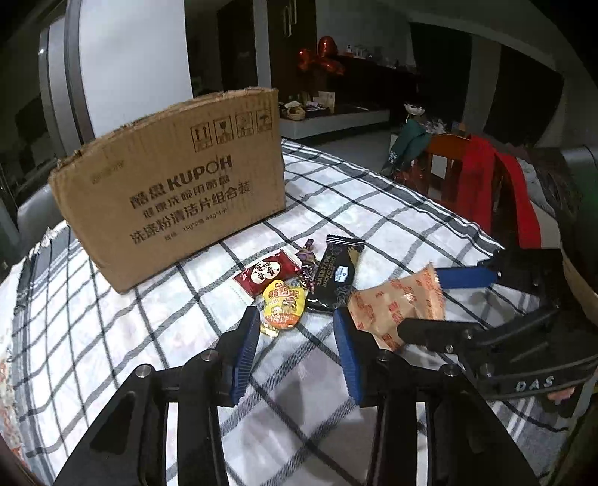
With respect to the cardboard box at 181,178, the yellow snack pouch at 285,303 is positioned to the right in the frame.
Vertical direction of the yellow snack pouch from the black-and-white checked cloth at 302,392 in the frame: up
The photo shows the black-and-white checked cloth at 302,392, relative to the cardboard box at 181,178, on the right.
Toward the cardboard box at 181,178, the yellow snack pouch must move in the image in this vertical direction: up.
